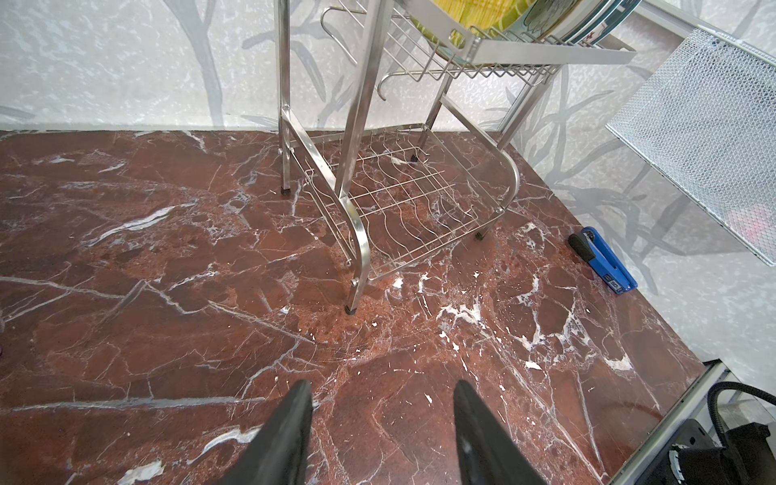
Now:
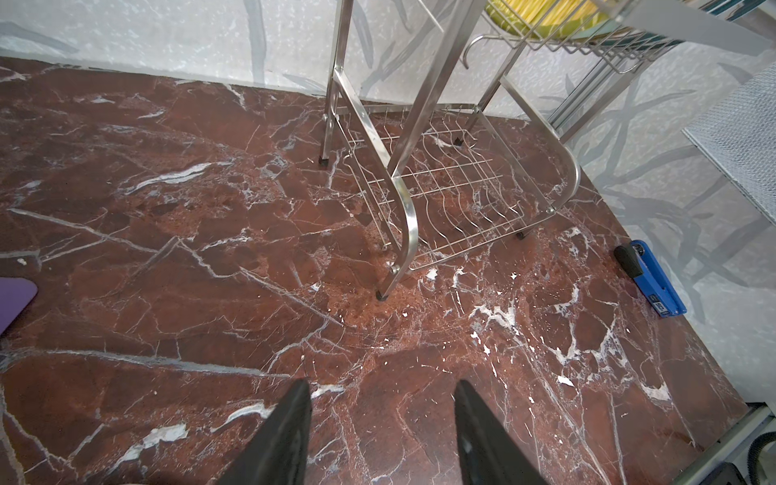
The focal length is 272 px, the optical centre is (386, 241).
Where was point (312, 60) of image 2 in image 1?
[267, 100]
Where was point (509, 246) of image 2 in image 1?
[470, 248]
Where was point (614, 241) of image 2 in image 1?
[568, 230]
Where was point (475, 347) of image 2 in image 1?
[444, 346]
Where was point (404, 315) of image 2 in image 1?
[373, 325]
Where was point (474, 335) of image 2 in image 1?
[443, 334]
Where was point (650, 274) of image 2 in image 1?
[602, 256]
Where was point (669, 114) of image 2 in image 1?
[596, 113]
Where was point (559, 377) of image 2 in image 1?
[527, 363]
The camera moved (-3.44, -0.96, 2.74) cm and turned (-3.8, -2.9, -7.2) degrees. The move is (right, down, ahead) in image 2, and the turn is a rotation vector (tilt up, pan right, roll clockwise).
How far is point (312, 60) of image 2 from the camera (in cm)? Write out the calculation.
Same point in image 1: (267, 100)
Lens distortion: small, but non-square pixels can throw off triangulation
Depth ≈ 50.7 cm
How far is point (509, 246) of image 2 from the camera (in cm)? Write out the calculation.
Same point in image 1: (470, 248)
Lens distortion: small
Corrected for the turn = (470, 248) rotated by (3.8, 2.9, 7.2) degrees = (485, 241)
Disparity in x = 485 - 509 = -24 px
Pixels from centre = 485 - 386 = 99 px
Depth = (focal length × move right - pixels from centre × move ahead) / disparity = (272 × (-3.44) - 99 × 2.74) / (-24) = (-935.68 - 271.26) / (-24) = -1206.94 / (-24) = 50.3 cm
